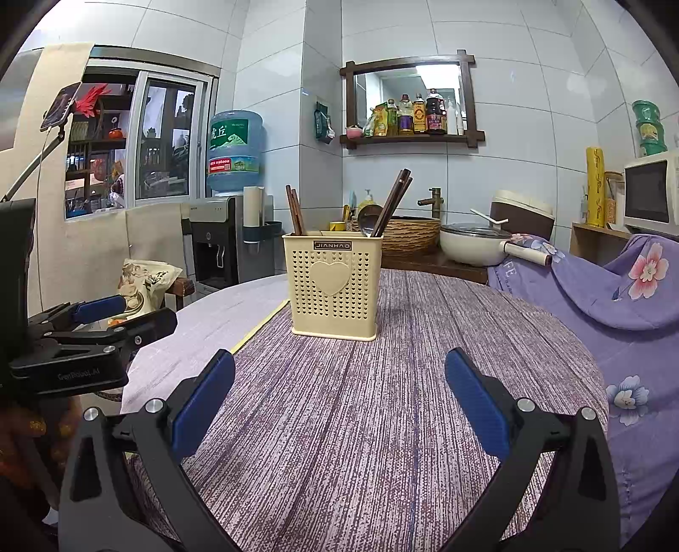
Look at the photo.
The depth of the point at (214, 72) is 40.2 inches.
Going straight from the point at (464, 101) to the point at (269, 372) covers 55.4 inches.
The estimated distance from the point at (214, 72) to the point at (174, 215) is 33.8 inches.
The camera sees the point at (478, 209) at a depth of 44.5 inches.
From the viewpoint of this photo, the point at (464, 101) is 39.2 inches away.
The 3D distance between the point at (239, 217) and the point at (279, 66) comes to 33.0 inches.
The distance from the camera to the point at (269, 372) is 11.9 inches.
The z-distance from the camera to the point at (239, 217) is 40.2 inches.
